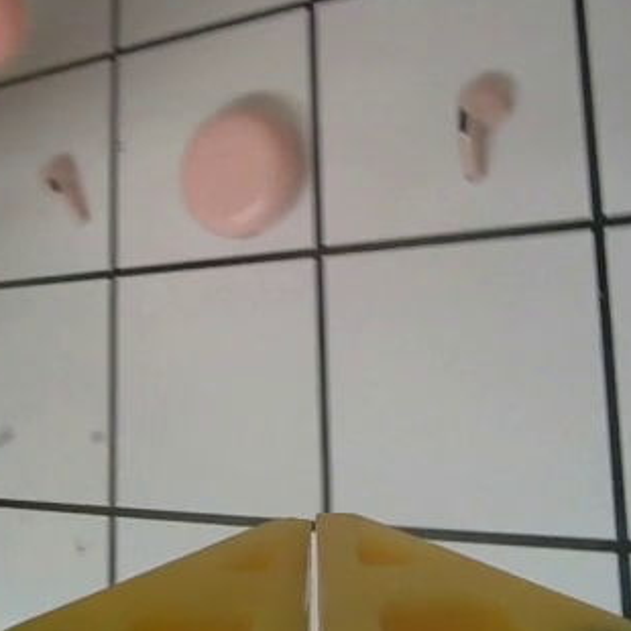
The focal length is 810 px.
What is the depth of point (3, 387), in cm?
37.3
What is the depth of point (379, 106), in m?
0.298
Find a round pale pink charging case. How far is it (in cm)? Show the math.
Pixel: (245, 165)
Endpoints: (195, 218), (292, 121)
Size in the image = sqrt((292 - 195)**2 + (218 - 121)**2) = 137 px
Physical size ~ 5.2 cm
Depth = focal length * physical size / size in the image = 810 * 5.2 / 137 = 30.7 cm
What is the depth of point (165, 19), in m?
0.352
